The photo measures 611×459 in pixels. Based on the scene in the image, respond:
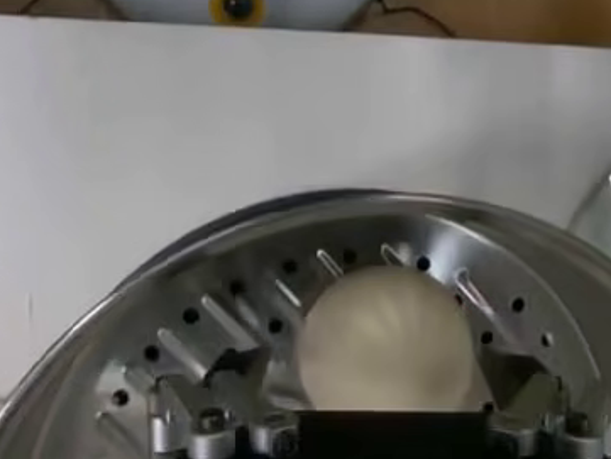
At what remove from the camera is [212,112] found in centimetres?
38.3

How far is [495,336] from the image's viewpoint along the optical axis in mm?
269

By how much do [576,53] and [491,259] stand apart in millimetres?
254

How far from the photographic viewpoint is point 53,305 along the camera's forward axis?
375mm

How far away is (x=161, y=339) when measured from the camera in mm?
246

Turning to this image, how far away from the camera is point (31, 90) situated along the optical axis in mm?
367

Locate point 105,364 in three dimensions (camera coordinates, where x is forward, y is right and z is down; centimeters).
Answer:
(23.7, -8.2, 5.6)

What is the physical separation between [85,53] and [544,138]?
1.097ft

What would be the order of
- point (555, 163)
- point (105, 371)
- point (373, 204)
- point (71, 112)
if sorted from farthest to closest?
1. point (555, 163)
2. point (71, 112)
3. point (105, 371)
4. point (373, 204)

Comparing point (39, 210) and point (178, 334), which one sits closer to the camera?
point (178, 334)

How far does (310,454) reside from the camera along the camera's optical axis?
14.5cm

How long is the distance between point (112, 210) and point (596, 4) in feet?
4.008

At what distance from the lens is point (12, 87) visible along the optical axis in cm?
36.6

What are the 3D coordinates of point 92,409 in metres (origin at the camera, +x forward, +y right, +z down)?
(0.239, -0.089, 0.075)

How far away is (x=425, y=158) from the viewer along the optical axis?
0.407m

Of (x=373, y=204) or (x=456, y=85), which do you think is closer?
(x=373, y=204)

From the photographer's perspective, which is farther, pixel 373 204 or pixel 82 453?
pixel 82 453

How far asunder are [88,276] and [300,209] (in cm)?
24.1

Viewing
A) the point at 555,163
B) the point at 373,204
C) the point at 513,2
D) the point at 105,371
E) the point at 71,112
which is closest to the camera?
the point at 373,204

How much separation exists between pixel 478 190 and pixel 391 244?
18.4 centimetres

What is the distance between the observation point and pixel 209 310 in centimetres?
24.9

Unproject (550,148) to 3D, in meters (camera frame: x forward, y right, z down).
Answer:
(0.418, 0.192, -0.063)

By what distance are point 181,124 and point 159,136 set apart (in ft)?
0.054
